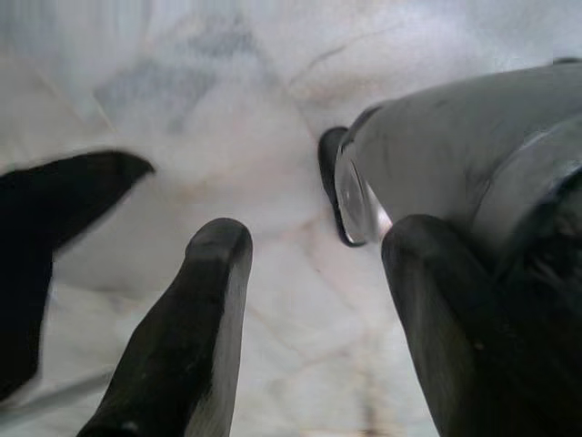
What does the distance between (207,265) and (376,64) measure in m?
0.524

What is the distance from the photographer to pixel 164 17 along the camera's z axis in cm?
51.7

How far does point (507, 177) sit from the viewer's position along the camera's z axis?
81 mm

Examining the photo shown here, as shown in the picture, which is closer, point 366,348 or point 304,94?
point 304,94

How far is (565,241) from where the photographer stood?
0.074m

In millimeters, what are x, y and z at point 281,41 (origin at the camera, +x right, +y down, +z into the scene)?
(-14, -255, 519)

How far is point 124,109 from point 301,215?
322mm

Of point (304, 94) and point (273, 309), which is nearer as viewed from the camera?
point (304, 94)

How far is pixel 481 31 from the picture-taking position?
0.504 m

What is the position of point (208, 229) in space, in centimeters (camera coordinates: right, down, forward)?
(-2.2, 0.2, 9.5)

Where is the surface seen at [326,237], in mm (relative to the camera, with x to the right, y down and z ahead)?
(59, 28, 613)

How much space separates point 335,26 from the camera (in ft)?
1.672

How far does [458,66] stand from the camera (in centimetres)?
52.0

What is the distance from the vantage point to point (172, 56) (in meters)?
0.534

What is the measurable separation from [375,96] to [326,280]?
312mm

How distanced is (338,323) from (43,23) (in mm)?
669

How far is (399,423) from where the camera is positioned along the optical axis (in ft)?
2.488

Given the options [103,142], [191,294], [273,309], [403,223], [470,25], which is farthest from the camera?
[273,309]

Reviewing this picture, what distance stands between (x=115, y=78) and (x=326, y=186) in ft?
1.177

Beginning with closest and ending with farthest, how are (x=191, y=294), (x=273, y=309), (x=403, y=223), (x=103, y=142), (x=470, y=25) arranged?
1. (x=191, y=294)
2. (x=403, y=223)
3. (x=470, y=25)
4. (x=103, y=142)
5. (x=273, y=309)

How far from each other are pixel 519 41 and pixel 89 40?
616 mm

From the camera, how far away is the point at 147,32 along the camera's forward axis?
525 mm
